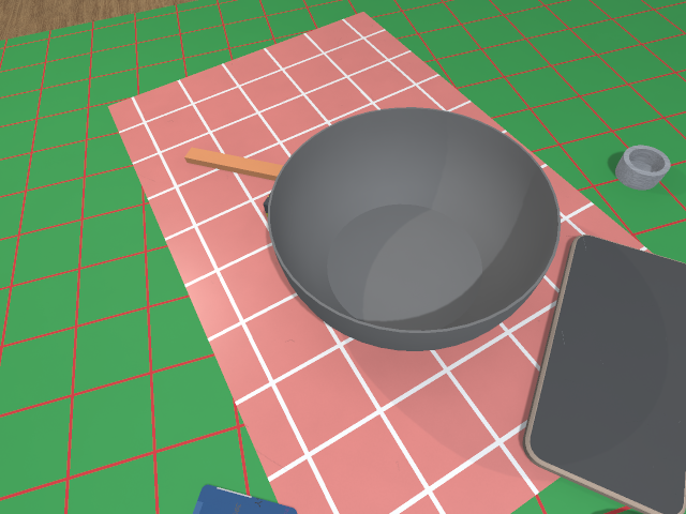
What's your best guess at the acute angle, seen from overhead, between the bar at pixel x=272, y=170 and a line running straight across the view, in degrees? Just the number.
18
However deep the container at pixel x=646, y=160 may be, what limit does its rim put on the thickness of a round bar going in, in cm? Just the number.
2.4
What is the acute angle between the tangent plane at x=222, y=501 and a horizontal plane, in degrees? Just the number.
0
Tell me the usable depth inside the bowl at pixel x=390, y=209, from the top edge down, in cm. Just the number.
6.5
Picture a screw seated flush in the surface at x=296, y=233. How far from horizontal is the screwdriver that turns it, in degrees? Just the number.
26
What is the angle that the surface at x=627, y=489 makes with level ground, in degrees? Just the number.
0
